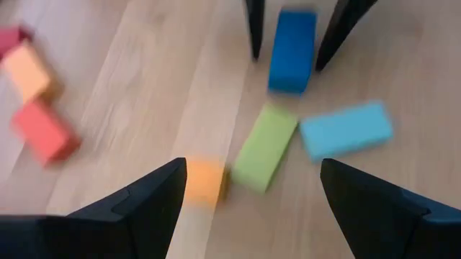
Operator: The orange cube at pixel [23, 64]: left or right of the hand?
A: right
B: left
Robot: B: left
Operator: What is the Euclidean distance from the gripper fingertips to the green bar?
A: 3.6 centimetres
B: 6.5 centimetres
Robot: B: 6.5 centimetres
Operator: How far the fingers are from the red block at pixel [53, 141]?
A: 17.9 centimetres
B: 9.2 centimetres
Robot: A: 17.9 centimetres
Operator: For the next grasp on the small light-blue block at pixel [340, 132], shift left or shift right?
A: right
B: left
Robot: A: right
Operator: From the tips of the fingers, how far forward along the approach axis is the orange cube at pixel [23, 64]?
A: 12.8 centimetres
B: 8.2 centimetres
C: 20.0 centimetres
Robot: A: 12.8 centimetres
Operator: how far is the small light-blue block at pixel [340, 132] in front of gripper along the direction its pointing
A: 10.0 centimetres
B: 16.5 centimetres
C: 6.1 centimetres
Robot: C: 6.1 centimetres
